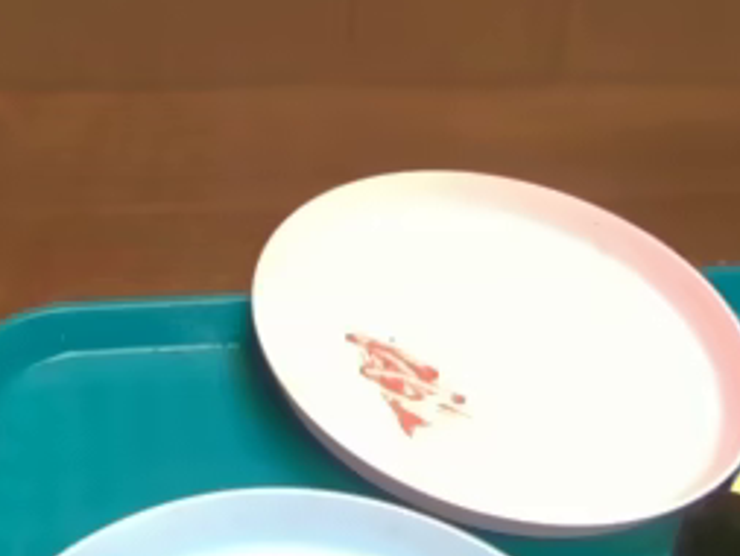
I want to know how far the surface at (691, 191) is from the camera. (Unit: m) Depth: 0.551 meters.
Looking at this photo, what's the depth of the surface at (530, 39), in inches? 25.6 inches from the camera.
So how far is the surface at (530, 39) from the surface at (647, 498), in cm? The distance is about 39.1 centimeters.
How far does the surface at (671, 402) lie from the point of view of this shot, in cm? Approximately 37.2 centimeters.
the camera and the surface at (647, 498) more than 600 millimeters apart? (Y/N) N.
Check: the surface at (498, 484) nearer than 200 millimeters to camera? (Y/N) N.
